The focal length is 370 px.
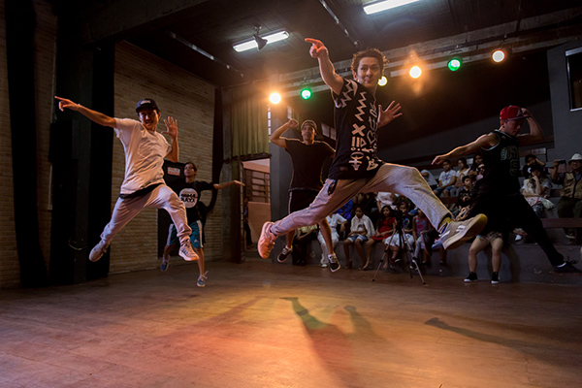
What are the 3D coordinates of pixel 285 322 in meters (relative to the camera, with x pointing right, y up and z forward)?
(-0.05, -1.14, 3.24)

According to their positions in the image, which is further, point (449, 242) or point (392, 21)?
point (392, 21)

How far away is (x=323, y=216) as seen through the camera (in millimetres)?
3111

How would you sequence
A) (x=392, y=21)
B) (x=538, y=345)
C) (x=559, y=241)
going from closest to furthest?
(x=538, y=345), (x=559, y=241), (x=392, y=21)

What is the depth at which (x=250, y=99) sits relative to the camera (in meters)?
10.4

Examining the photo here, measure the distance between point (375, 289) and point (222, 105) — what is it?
7.66 m

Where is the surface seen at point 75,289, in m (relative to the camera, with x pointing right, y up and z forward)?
(-3.29, -1.45, 5.58)

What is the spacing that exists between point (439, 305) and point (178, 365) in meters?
2.86

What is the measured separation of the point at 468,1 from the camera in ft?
22.7

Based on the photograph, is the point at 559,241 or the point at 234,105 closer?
the point at 559,241

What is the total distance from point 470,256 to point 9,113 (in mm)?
7949

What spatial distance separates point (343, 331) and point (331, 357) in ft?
2.00

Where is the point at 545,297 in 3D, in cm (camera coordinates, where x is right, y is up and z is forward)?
(308, -125, 443)

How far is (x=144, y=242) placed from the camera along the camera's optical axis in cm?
823

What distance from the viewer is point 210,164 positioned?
1022 centimetres

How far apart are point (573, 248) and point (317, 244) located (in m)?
4.75

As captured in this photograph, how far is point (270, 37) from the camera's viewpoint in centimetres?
822

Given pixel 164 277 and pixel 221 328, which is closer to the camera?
pixel 221 328

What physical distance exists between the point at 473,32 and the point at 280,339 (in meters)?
7.85

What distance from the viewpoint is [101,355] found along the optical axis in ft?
8.14

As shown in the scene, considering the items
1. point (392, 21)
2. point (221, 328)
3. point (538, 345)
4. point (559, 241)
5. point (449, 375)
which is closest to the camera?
point (449, 375)

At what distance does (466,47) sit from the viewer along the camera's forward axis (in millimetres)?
7438

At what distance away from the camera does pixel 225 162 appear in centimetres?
1067
